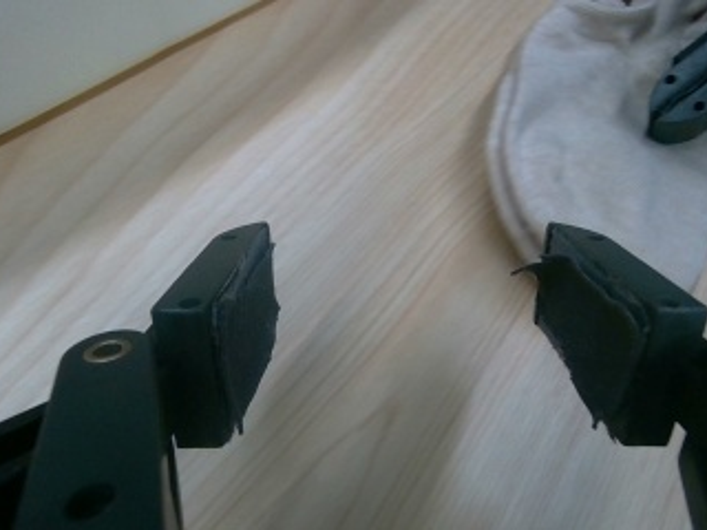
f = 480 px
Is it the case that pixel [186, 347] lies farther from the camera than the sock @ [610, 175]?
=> No.
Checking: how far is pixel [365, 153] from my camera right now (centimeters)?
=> The depth is 15.5cm.
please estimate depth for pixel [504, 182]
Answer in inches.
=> Approximately 5.8in.
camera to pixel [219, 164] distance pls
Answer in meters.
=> Depth: 0.147m.
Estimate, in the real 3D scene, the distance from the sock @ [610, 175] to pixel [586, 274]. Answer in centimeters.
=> roughly 9.5cm
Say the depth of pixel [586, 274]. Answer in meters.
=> Maybe 0.081m.
